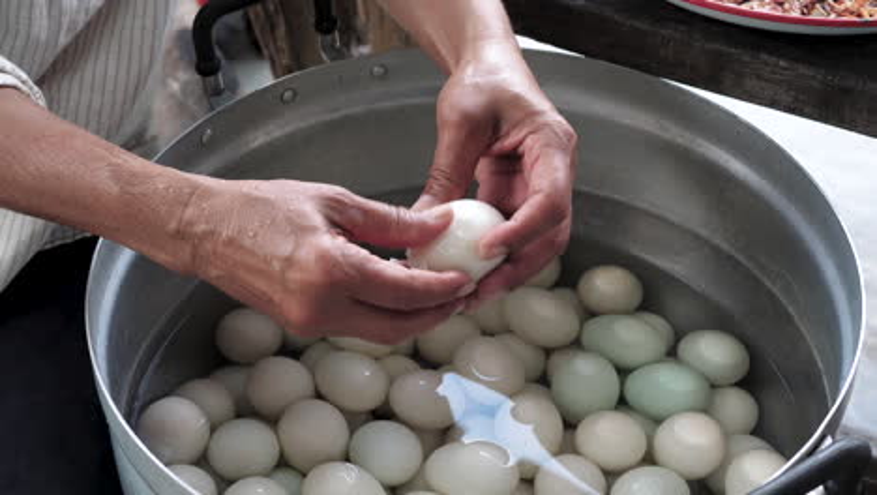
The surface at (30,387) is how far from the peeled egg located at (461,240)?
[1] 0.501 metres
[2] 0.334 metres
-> [2] 0.334 metres
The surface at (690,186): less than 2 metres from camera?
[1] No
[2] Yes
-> [2] Yes
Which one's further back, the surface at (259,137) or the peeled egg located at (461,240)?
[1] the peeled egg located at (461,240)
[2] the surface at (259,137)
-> [2] the surface at (259,137)
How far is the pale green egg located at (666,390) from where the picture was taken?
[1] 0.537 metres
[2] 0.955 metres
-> [2] 0.955 metres
